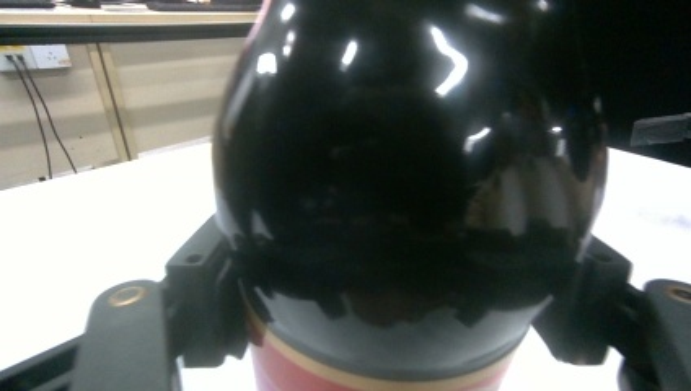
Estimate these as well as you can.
sensor-to-bottle at pixel 408,181 distance (cm) = 5.0
sensor-to-spot at 176,101 distance (cm) = 142.2
sensor-to-spot at 499,126 distance (cm) = 4.9
